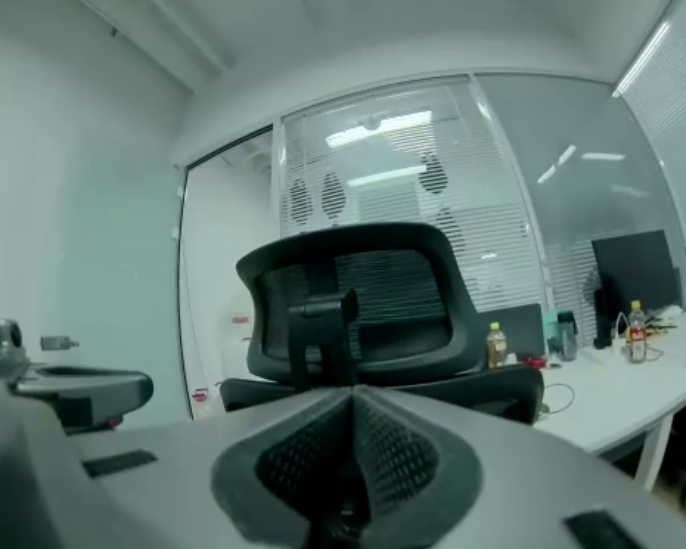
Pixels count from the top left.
At what distance from the camera does the point at (272, 267) appear? I need it in m.

~0.266 m

At what distance from the camera does the point at (514, 127) appear? I need it in m.

~0.935 m

At what distance from the camera does the point at (224, 109) appear? I need it in m.

~1.565 m

At what distance from the camera does the point at (494, 123) appear? I need it in m.

~0.970 m

At what distance from the camera does the point at (239, 92) appear? I need it in m.

~1.552 m

At what distance from the camera does the point at (527, 266) appear? I need it in m.

~0.877 m

What depth does the camera see the point at (160, 204) at? I need it in m.

~1.418 m

